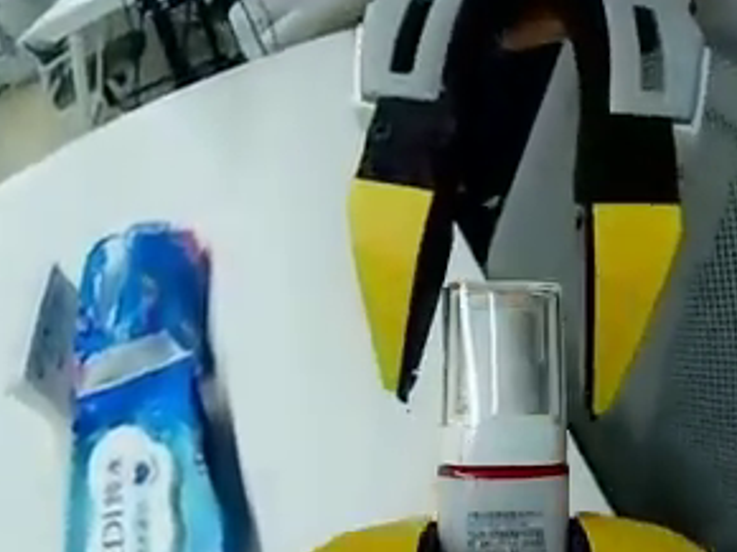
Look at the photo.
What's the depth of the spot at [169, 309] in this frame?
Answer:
35.5 cm
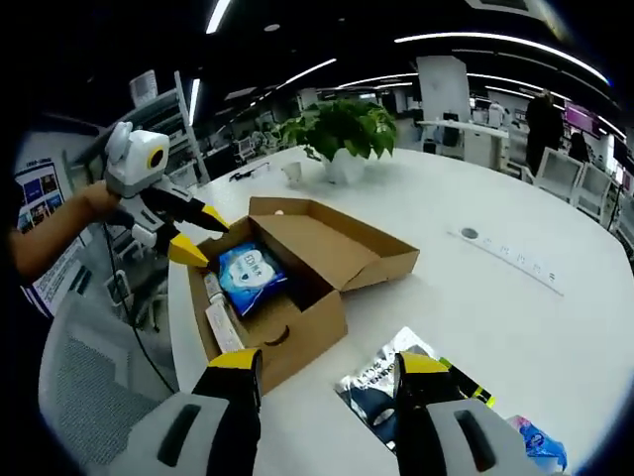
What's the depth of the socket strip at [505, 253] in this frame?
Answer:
30.0 cm
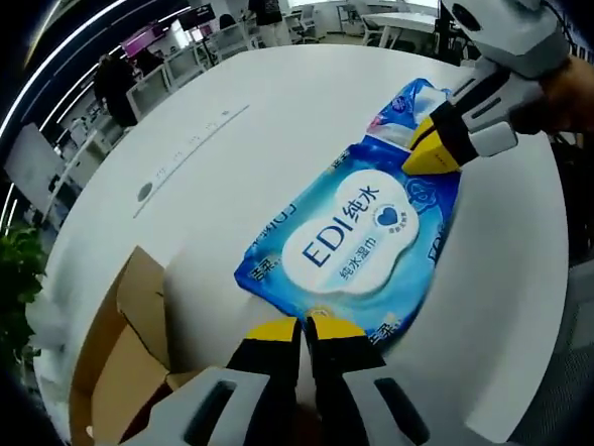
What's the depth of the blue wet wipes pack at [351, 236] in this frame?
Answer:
14.0 cm
